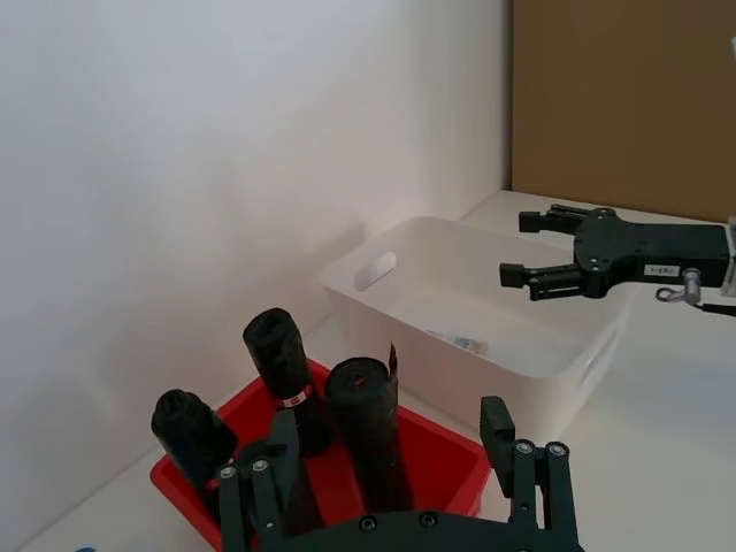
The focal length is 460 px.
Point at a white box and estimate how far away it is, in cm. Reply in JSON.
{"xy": [426, 278], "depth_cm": 65.4}
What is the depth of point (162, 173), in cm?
43.1
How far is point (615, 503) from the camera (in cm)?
37.8
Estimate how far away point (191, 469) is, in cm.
33.0
